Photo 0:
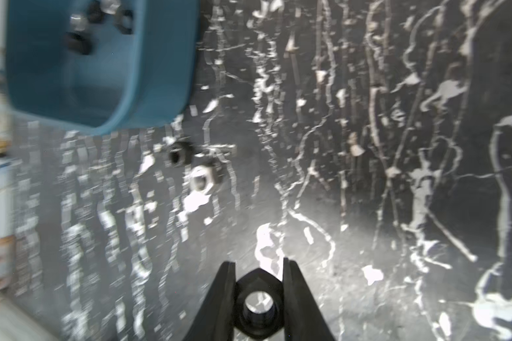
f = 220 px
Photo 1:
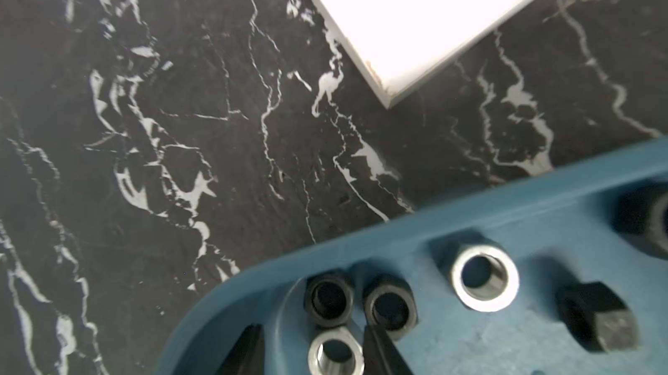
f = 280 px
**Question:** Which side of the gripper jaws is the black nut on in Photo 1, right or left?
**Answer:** Right.

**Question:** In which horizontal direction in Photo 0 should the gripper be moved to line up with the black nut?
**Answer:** Left.

